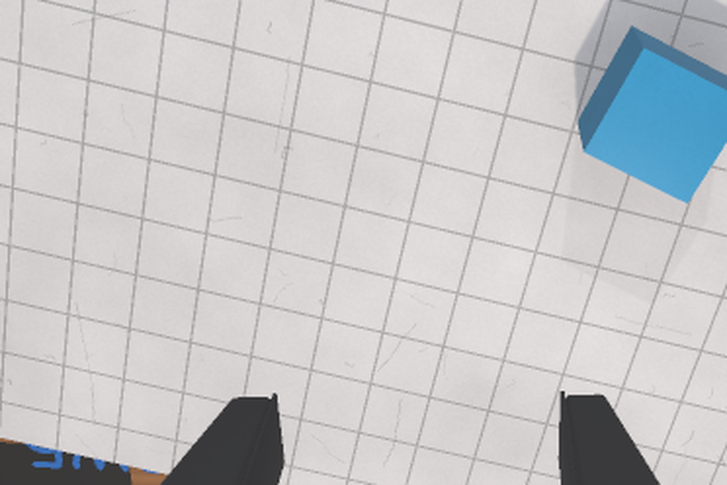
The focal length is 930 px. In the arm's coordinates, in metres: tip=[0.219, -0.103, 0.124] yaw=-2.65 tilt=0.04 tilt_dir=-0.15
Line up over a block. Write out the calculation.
Block: pixel (661, 116)
Spot straight below the gripper: (462, 158)
Error right in the picture ≈ 0.048 m
Error up in the picture ≈ 0.020 m
Picture right, in the arm's axes = (cos(yaw), sin(yaw)) = (cos(-2.65), sin(-2.65)) = (-0.882, -0.472)
Picture up, in the arm's axes = (-sin(yaw), cos(yaw)) = (0.472, -0.882)
Move = error right × picture right + error up × picture up = 0.048 × (-0.882, -0.472) + 0.020 × (0.472, -0.882) = (-0.033, -0.040) m
Target = tip + move = (0.219, -0.103) + (-0.033, -0.040) = (0.186, -0.143) m
Distance to move = √((-0.033)² + (-0.040)²) = 0.052 m
Lined up before the move (within 0.02 m)? 0.052 ≥ 0.02, so no
